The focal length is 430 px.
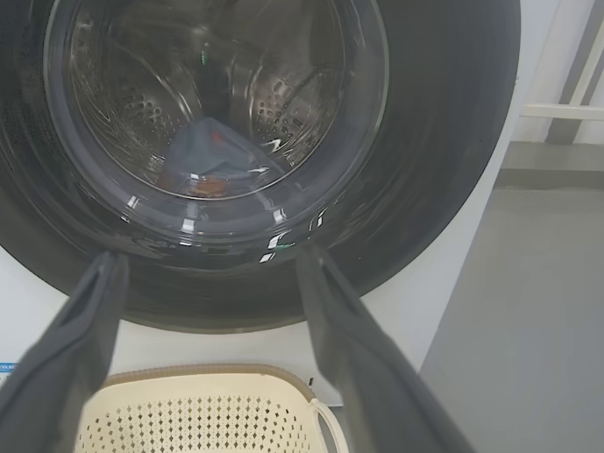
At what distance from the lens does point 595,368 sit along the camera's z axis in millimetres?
793

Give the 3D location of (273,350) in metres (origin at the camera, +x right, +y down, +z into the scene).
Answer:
(-0.036, 0.150, 0.541)

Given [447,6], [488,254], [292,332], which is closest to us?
[447,6]

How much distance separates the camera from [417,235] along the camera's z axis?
42.6cm

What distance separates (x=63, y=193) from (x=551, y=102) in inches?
59.07

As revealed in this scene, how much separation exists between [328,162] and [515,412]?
503 millimetres

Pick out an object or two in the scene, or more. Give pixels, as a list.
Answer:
- clothes (211, 157)

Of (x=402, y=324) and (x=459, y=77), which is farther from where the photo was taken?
(x=402, y=324)

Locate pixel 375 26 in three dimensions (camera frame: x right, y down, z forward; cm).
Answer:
(5.9, -16.1, 34.7)

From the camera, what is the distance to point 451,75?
0.364m

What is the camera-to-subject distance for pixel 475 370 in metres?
0.750

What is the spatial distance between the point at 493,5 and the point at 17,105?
1.270 ft

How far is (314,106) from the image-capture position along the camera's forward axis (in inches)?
16.19

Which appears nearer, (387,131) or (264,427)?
(387,131)

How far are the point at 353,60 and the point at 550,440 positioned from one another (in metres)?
0.590

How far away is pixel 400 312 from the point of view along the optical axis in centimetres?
54.7

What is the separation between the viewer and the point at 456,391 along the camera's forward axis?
707mm

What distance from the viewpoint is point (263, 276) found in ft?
1.410
